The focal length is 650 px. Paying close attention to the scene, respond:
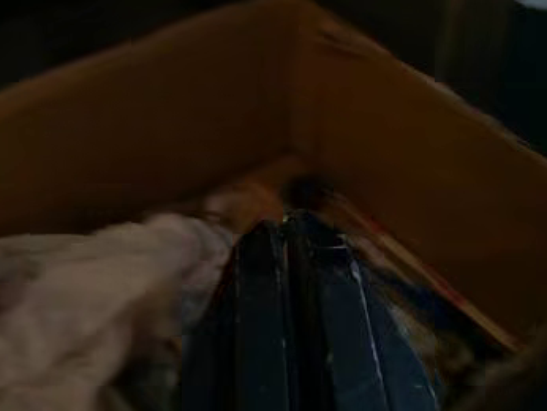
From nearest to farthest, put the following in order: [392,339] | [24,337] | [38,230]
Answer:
1. [392,339]
2. [24,337]
3. [38,230]

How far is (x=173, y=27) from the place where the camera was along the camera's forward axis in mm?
470

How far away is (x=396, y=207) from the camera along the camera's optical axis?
1.742 feet

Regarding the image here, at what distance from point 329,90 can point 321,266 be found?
45.1 centimetres

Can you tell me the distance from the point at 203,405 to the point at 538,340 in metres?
0.294

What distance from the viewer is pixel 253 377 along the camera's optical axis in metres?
0.075

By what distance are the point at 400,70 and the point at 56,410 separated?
312 millimetres

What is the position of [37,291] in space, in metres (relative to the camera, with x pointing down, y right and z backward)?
(0.053, -0.147, -0.400)

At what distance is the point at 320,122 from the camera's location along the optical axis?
56.1cm

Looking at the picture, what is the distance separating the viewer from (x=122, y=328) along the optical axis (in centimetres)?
38.9

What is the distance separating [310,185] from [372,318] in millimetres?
512

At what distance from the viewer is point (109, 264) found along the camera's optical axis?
0.408 meters

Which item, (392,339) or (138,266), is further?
(138,266)

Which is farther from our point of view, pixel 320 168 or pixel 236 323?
pixel 320 168

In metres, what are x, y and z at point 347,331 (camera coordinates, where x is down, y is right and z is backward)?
(0.014, 0.008, -0.076)

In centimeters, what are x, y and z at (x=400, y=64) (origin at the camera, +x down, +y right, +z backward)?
(-9.8, 8.8, -44.6)

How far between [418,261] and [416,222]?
39mm

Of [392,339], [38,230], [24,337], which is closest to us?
[392,339]

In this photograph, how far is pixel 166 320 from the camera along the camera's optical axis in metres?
0.404

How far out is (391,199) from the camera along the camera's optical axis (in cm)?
53.1

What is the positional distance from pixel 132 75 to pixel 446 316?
298mm

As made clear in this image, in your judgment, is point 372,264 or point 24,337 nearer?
point 24,337

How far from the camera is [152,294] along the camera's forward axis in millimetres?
397
